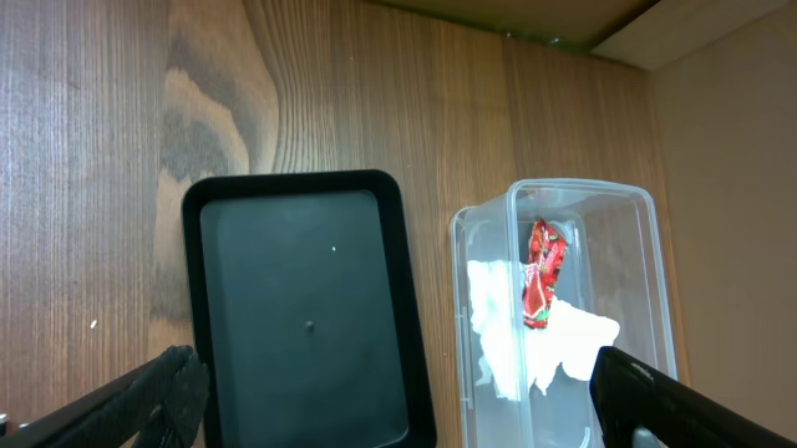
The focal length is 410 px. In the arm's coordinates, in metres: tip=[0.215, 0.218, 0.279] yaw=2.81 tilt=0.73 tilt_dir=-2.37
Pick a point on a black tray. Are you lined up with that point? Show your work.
Black tray: at (305, 311)
Going straight down, the gripper lands at: (273, 315)
Gap right in the image ≈ 0.027 m
Gap up in the image ≈ 0.003 m
Image right, in the arm's axes = (cos(yaw), sin(yaw)) = (cos(2.81), sin(2.81)) = (-0.946, 0.326)
Image up, in the arm's axes = (-sin(yaw), cos(yaw)) = (-0.326, -0.946)
Move = gap right × image right + gap up × image up = 0.027 × (-0.946, 0.326) + 0.003 × (-0.326, -0.946) = (-0.027, 0.006) m
New position = tip + move = (0.215, 0.218) + (-0.027, 0.006) = (0.188, 0.224) m
Length of the move = √((-0.027)² + 0.006²) = 0.028 m
Lined up (within 0.02 m)? 0.028 ≥ 0.02, so no
